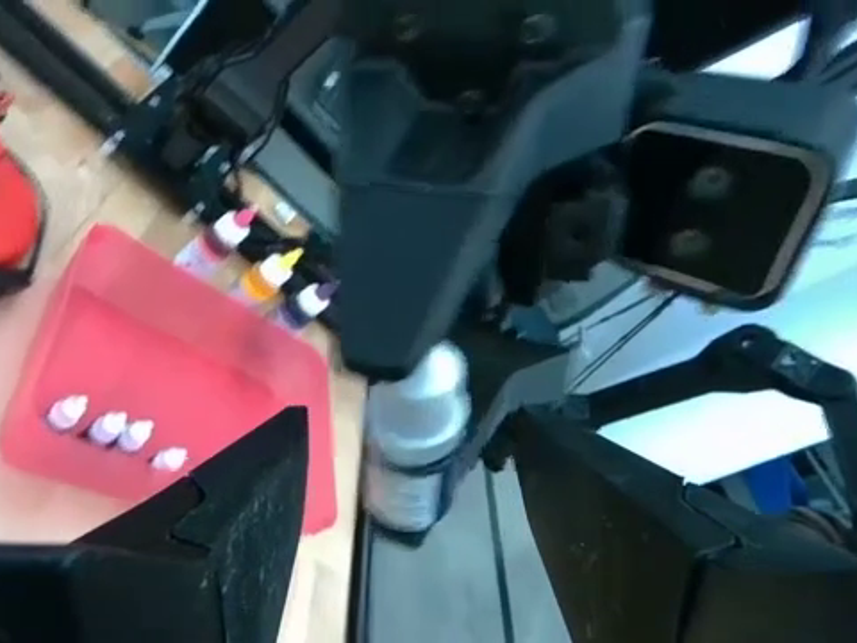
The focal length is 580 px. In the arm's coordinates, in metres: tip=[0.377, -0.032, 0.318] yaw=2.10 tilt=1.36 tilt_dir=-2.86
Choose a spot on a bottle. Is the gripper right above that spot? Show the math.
Bottle: at (418, 408)
Going straight down, the gripper lands at: (399, 428)
Error right in the picture ~ -0.007 m (measured in the arm's xy plane; from this camera angle, the point appears right of the landing spot)
Error up in the picture ~ -0.006 m (measured in the arm's xy plane; from this camera angle, the point appears above the landing spot)
Picture right, in the arm's axes = (cos(yaw), sin(yaw)) = (cos(2.10), sin(2.10)) = (-0.505, 0.863)
Picture up, in the arm's axes = (-sin(yaw), cos(yaw)) = (-0.863, -0.505)
Move = error right * picture right + error up * picture up = -0.007 * (-0.505, 0.863) + (-0.006) * (-0.863, -0.505) = (0.009, -0.003) m
New position = tip + move = (0.377, -0.032) + (0.009, -0.003) = (0.386, -0.035) m
Distance to move = sqrt(0.009**2 + (-0.003)**2) = 0.009 m
Lined up (within 0.02 m)? 0.009 < 0.02, so yes
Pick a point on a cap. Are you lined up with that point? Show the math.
Cap: at (231, 225)
Going straight down, the gripper lands at: (399, 428)
Error right in the picture ~ 0.049 m (measured in the arm's xy plane; from this camera angle, the point appears left of the landing spot)
Error up in the picture ~ 0.392 m
Picture right, in the arm's axes = (cos(yaw), sin(yaw)) = (cos(2.10), sin(2.10)) = (-0.505, 0.863)
Picture up, in the arm's axes = (-sin(yaw), cos(yaw)) = (-0.863, -0.505)
Move = error right * picture right + error up * picture up = 0.049 * (-0.505, 0.863) + 0.392 * (-0.863, -0.505) = (-0.363, -0.156) m
New position = tip + move = (0.377, -0.032) + (-0.363, -0.156) = (0.014, -0.188) m
Distance to move = sqrt((-0.363)**2 + (-0.156)**2) = 0.395 m
Lined up (within 0.02 m)? 0.395 >= 0.02, so no
